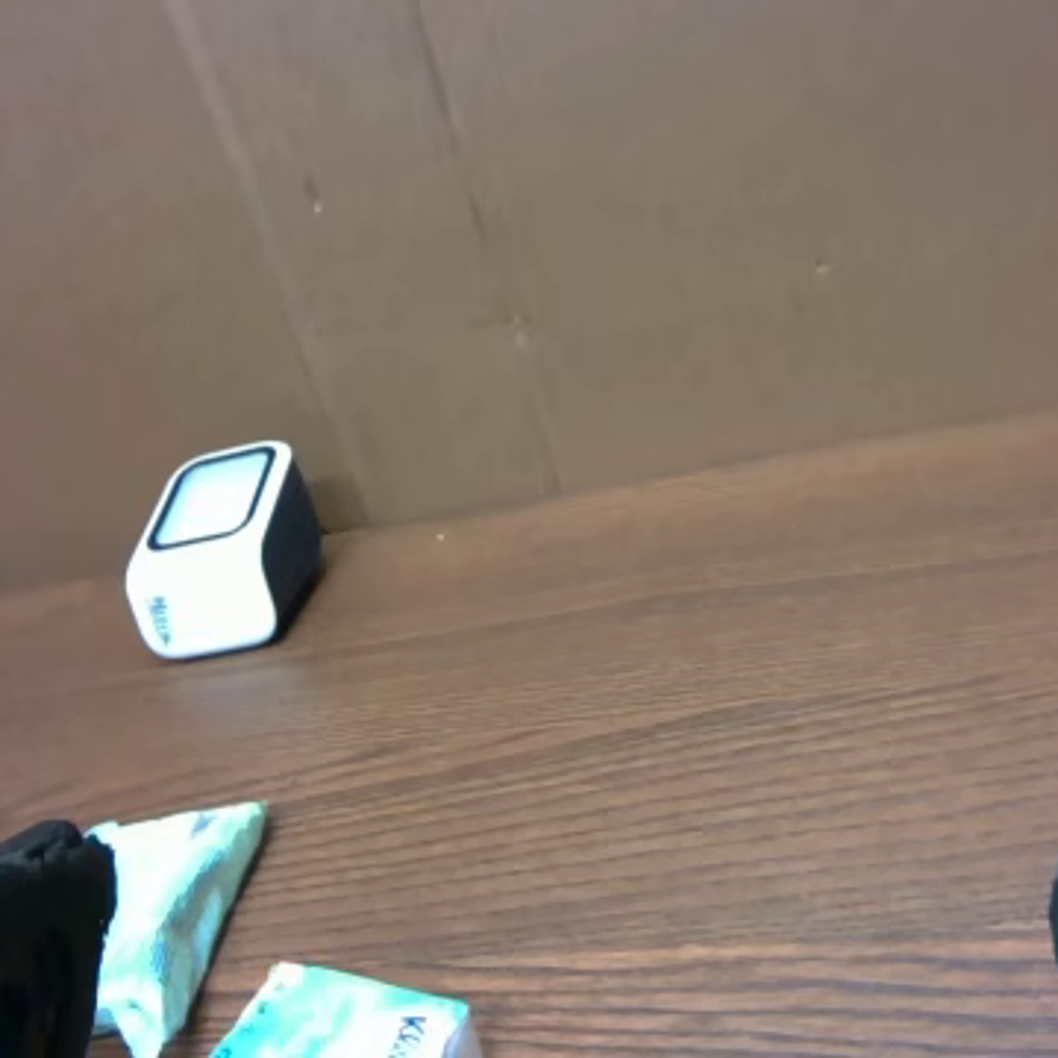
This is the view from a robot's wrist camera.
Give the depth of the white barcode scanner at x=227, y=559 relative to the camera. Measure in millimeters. 549 mm.
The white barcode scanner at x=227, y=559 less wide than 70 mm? No.
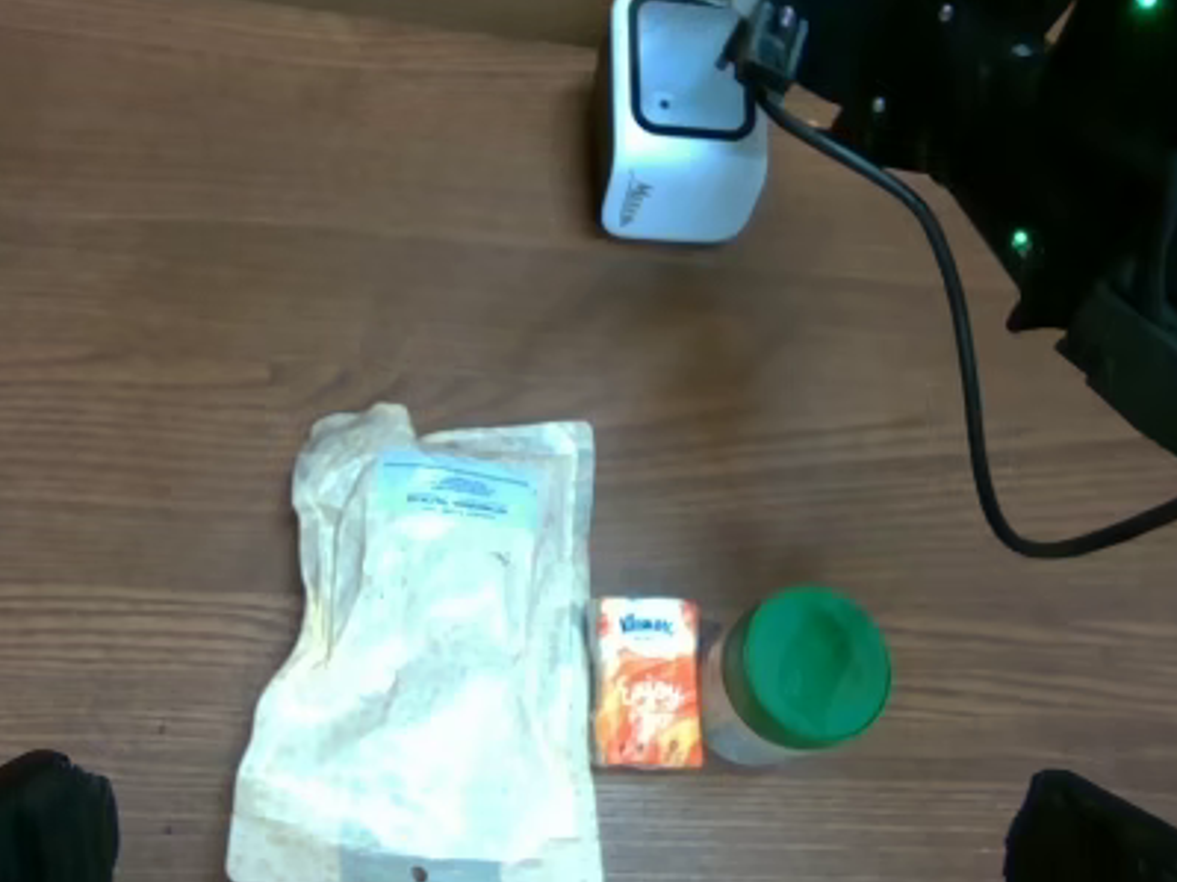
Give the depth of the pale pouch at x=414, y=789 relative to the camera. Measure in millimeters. 403 mm.
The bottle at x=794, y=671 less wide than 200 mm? Yes.
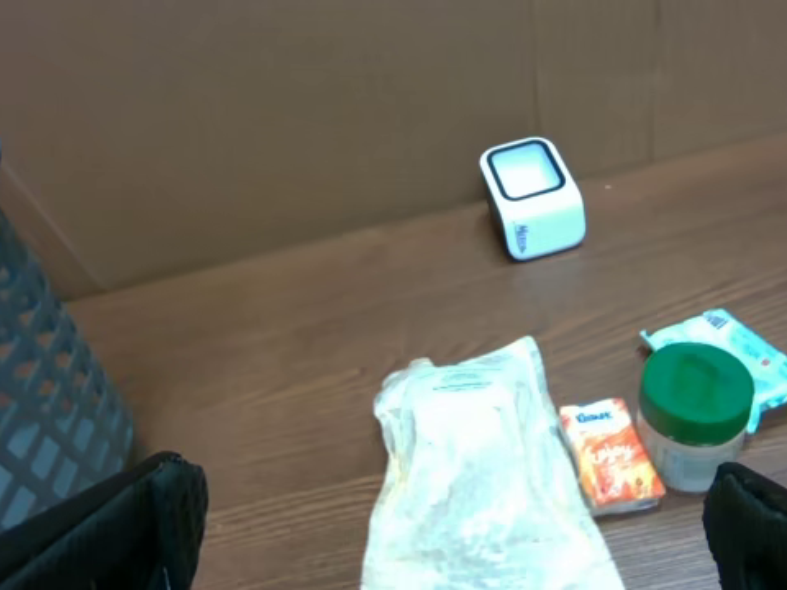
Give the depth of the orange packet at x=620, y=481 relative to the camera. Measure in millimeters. 352 mm.
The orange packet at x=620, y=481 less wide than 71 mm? Yes.
